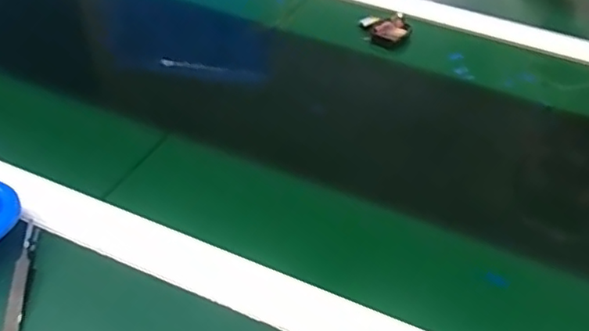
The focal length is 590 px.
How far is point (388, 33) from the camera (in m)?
0.660
